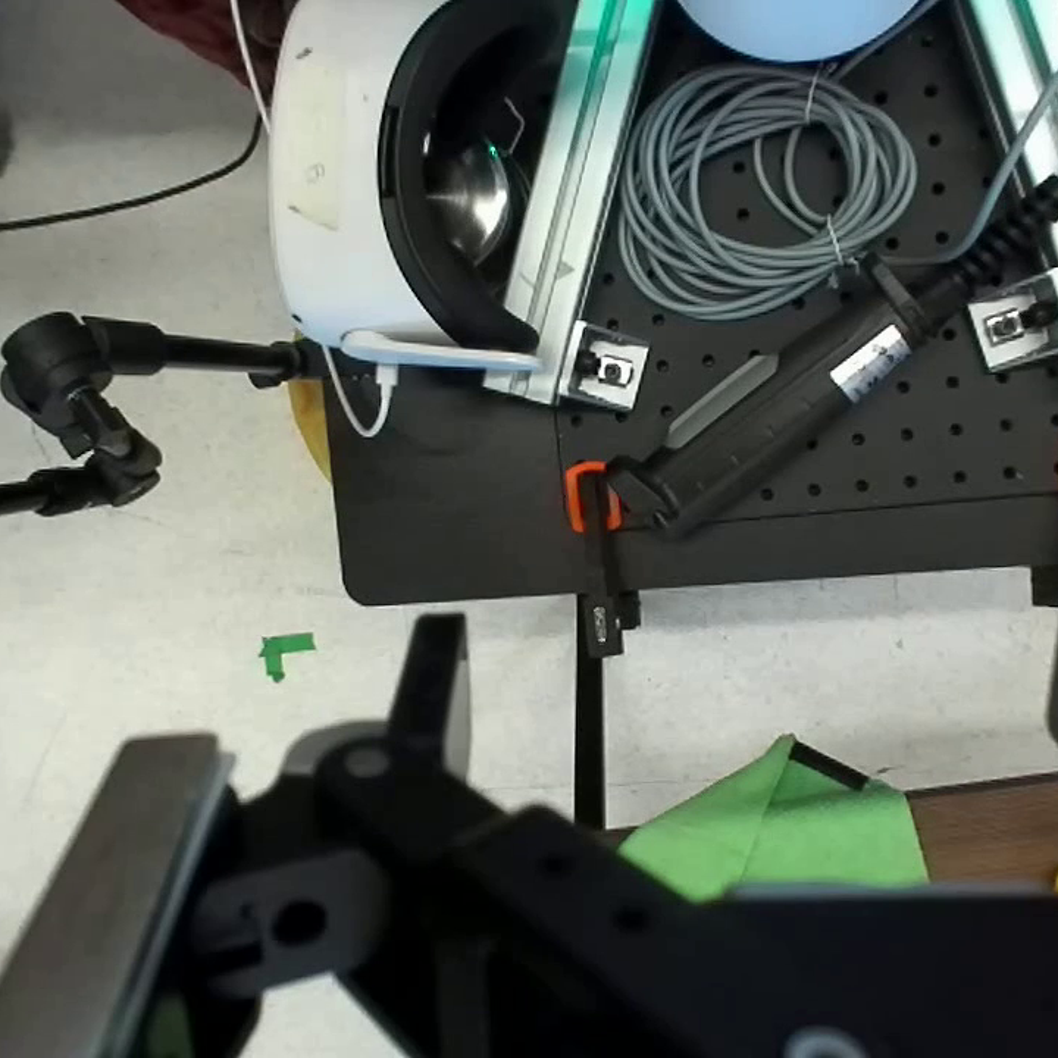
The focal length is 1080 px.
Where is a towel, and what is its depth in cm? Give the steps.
Position in the image: (817, 829)
Edges: (641, 824), (911, 806)
Size in the image = √((911 - 641)² + (824 - 806)²) = 271 px
True size ≈ 16.0 cm
Depth = focal length · true size / size in the image = 1080 · 16.0 / 271 = 63.8 cm
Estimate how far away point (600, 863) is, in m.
0.091
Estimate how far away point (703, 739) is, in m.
1.363
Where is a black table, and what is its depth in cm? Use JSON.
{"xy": [466, 529], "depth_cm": 65.5}
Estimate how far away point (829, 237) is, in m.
0.581
